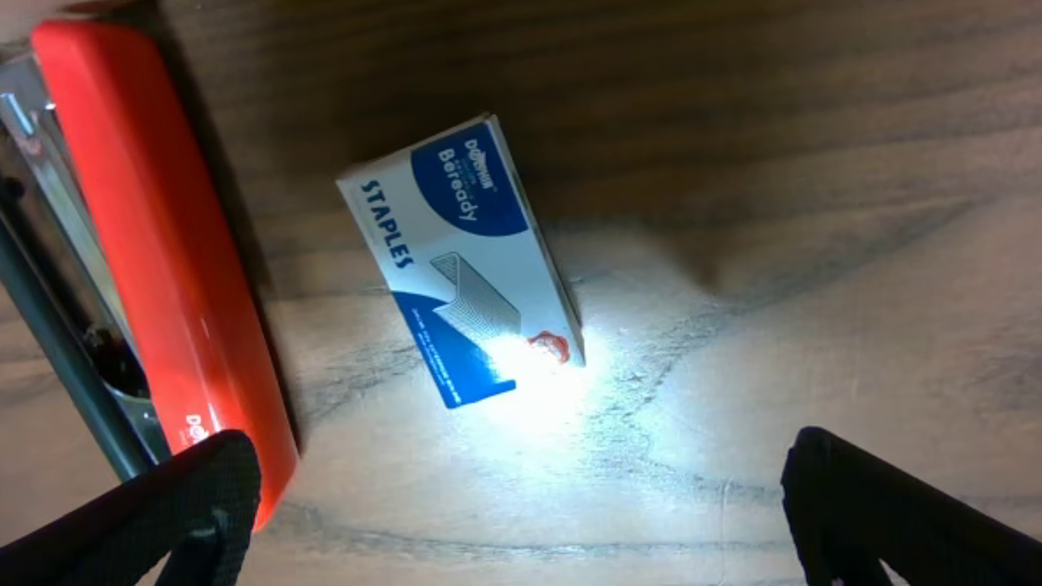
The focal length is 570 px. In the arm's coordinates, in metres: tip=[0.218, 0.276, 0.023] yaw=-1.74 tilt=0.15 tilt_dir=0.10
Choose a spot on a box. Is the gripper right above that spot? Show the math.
Box: at (437, 201)
Where the gripper would land: (522, 376)
Offset right in the picture ≈ -0.015 m
Offset up in the picture ≈ 0.043 m
Picture right, in the arm's axes = (cos(yaw), sin(yaw)) = (cos(-1.74), sin(-1.74)) = (-0.168, -0.986)
Picture up, in the arm's axes = (-sin(yaw), cos(yaw)) = (0.986, -0.168)
Move = offset right * picture right + offset up * picture up = -0.015 * (-0.168, -0.986) + 0.043 * (0.986, -0.168) = (0.045, 0.008) m
Goal = tip + move = (0.218, 0.276) + (0.045, 0.008) = (0.263, 0.284) m
Distance to move = sqrt(0.045^2 + 0.008^2) = 0.046 m
Lined up (within 0.02 m)? 0.046 >= 0.02, so no
